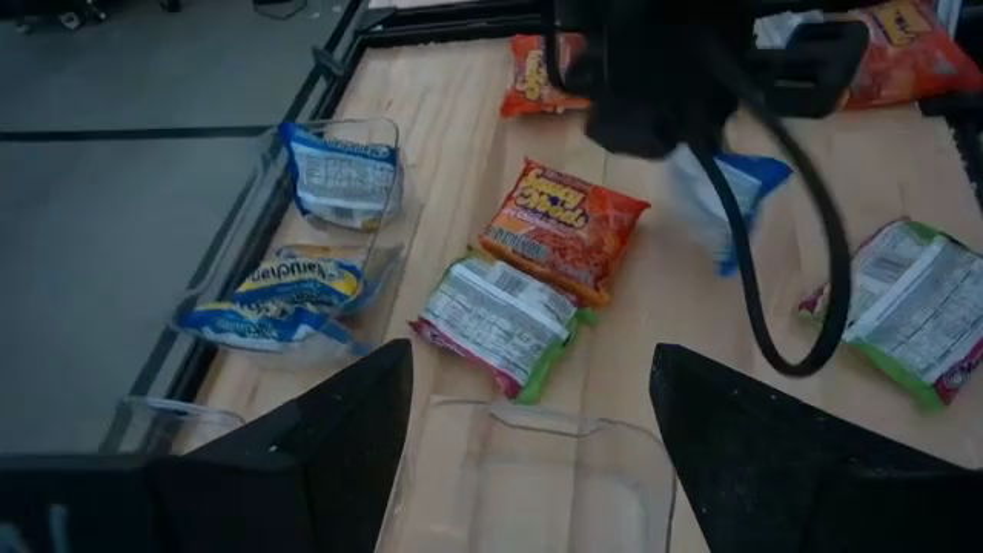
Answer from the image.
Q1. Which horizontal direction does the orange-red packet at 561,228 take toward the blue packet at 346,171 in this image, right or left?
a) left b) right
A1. a

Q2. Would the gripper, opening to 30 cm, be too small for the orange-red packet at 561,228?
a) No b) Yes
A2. a

